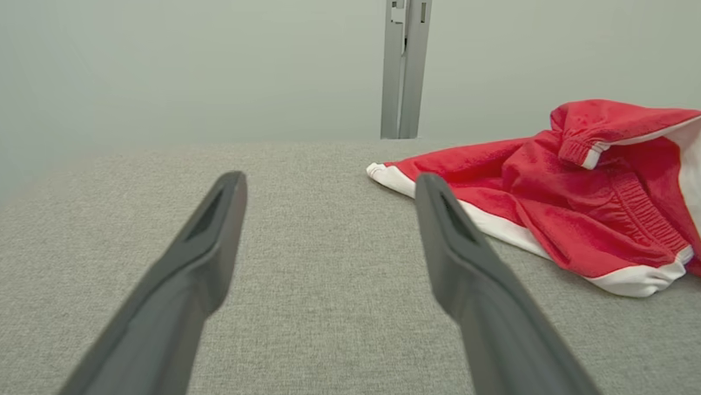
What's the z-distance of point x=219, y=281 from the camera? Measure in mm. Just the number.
82

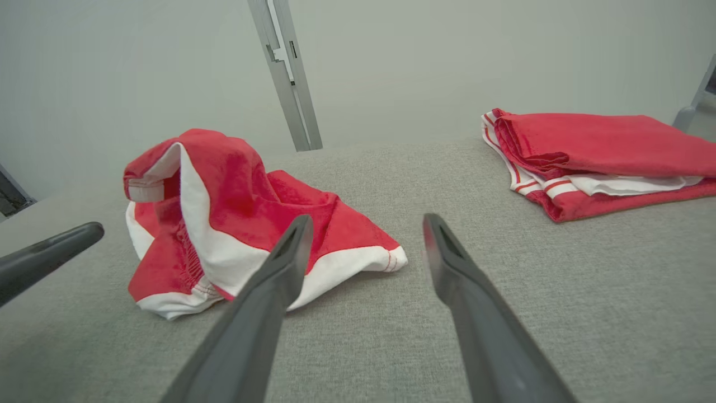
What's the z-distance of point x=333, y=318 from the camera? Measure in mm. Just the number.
185

